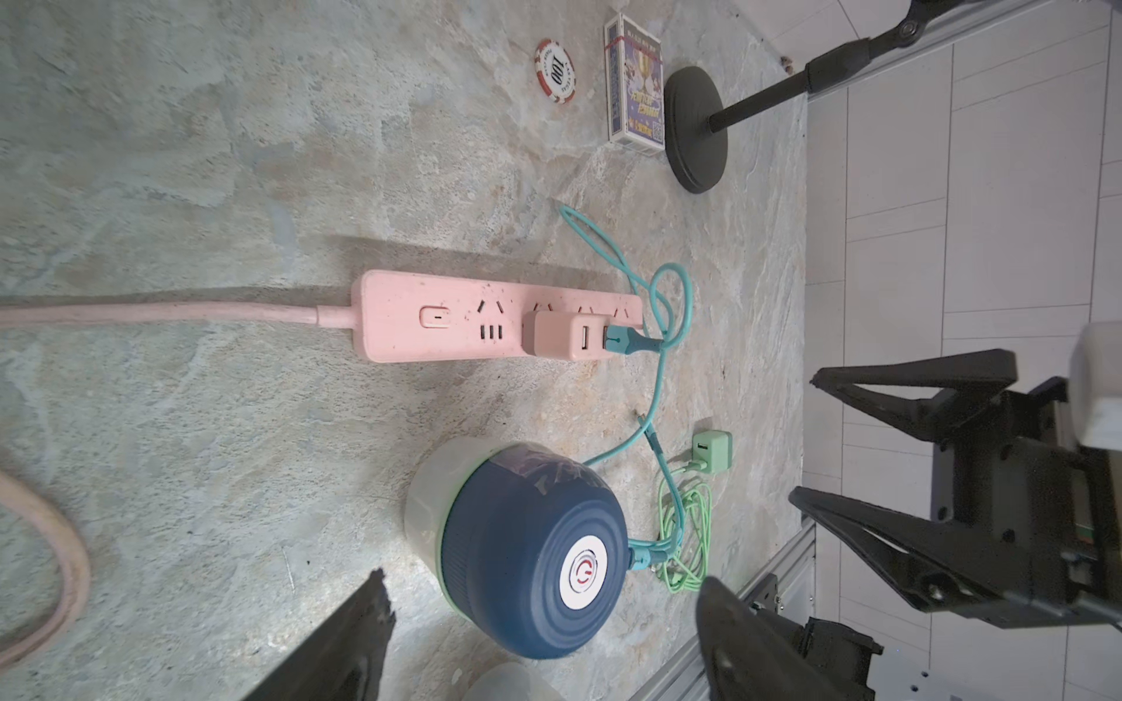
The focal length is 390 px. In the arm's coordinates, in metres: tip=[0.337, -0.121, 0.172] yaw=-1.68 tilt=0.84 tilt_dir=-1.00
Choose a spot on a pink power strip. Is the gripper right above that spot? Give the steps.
Pink power strip: at (426, 317)
Where the gripper would land: (356, 471)
Gap right in the image: about 0.026 m
Gap up in the image: about 0.076 m
Image right, in the arm's axes = (cos(yaw), sin(yaw)) = (cos(-1.68), sin(-1.68)) = (-0.109, -0.994)
Image up, in the arm's axes = (-sin(yaw), cos(yaw)) = (0.994, -0.109)
Move = gap right * image right + gap up * image up = 0.026 * (-0.109, -0.994) + 0.076 * (0.994, -0.109) = (0.073, -0.034) m
Goal = tip + move = (0.337, -0.121) + (0.073, -0.034) = (0.410, -0.155) m
Distance to move = sqrt(0.073^2 + (-0.034)^2) = 0.081 m
Lined up (within 0.02 m)? 0.081 >= 0.02, so no
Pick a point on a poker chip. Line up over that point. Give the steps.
Poker chip: at (551, 56)
Where the gripper would land: (356, 471)
Gap right in the image: about 0.128 m
Gap up in the image: about 0.268 m
Image right, in the arm's axes = (cos(yaw), sin(yaw)) = (cos(-1.68), sin(-1.68)) = (-0.109, -0.994)
Image up, in the arm's axes = (-sin(yaw), cos(yaw)) = (0.994, -0.109)
Move = gap right * image right + gap up * image up = 0.128 * (-0.109, -0.994) + 0.268 * (0.994, -0.109) = (0.252, -0.156) m
Goal = tip + move = (0.337, -0.121) + (0.252, -0.156) = (0.589, -0.277) m
Distance to move = sqrt(0.252^2 + (-0.156)^2) = 0.296 m
Already lined up (within 0.02 m)? 0.296 >= 0.02, so no
